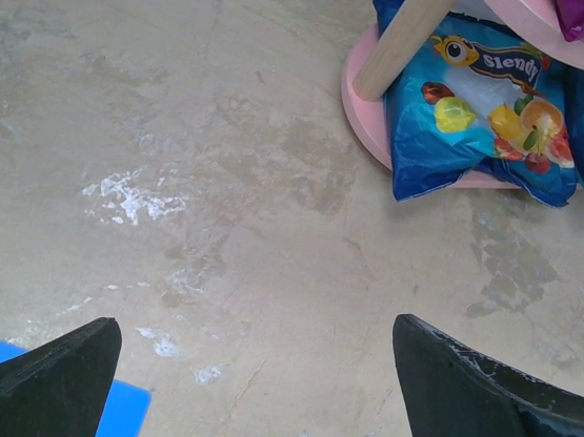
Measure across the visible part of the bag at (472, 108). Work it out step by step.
True size ≈ 15.6 cm
Opposite edges: (385, 105), (562, 112)
Size in pixels = √((562 - 385)² + (112 - 105)²) = 177 px
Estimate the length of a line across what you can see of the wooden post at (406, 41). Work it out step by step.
True size ≈ 2.8 cm
Opposite edges: (388, 27), (417, 50)
Size in pixels = √((417 - 388)² + (50 - 27)²) = 37 px
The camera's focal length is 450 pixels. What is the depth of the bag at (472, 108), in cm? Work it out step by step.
Depth = focal length · true size / size in pixels = 450 · 15.6 / 177 = 39.7 cm
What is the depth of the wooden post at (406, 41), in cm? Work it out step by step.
Depth = focal length · true size / size in pixels = 450 · 2.8 / 37 = 34.1 cm
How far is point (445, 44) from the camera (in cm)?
38.8
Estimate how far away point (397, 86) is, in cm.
38.1
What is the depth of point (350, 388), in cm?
36.0
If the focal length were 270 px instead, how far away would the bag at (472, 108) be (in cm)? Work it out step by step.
Depth = focal length · true size / size in pixels = 270 · 15.6 / 177 = 23.8 cm
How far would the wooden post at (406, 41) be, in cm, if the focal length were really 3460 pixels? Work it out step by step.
Depth = focal length · true size / size in pixels = 3460 · 2.8 / 37 = 261.8 cm
